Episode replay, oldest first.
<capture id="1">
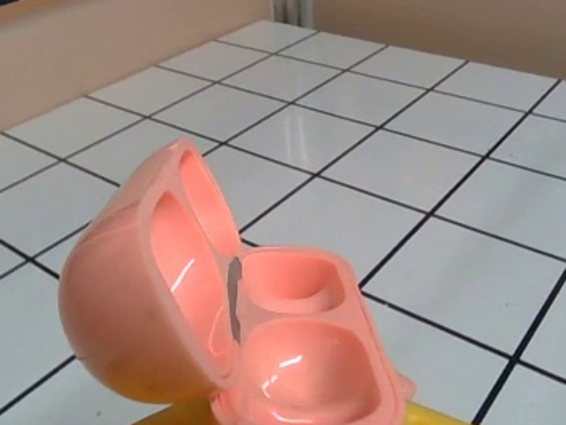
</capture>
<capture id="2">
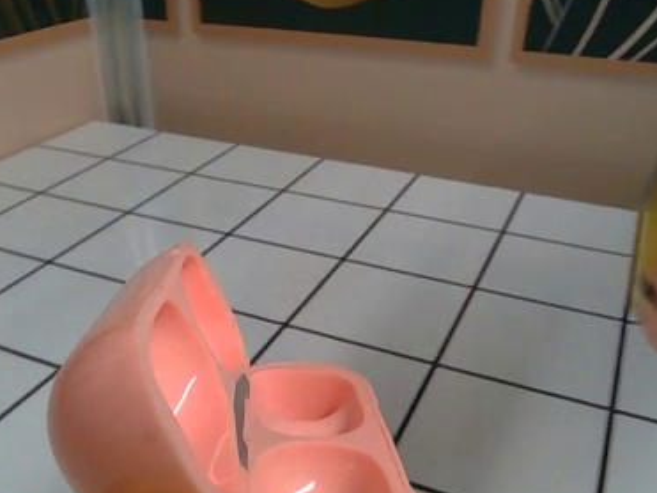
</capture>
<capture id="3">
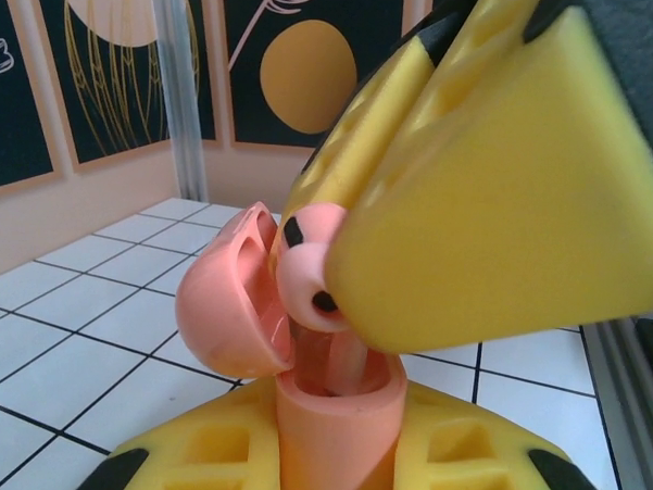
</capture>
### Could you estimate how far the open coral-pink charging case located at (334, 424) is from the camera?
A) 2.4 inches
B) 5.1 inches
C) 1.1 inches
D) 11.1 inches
A

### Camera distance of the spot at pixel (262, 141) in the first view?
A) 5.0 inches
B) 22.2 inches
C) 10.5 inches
B

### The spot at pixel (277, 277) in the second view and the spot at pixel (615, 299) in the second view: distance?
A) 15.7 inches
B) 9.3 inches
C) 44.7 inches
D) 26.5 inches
B

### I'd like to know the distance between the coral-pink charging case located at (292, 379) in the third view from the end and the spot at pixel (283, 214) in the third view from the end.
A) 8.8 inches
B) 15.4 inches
B

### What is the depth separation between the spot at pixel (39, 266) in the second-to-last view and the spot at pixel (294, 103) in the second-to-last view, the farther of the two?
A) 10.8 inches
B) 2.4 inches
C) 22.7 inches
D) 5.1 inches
A

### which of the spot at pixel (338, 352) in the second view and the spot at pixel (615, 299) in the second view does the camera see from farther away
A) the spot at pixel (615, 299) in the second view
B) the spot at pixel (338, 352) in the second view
A

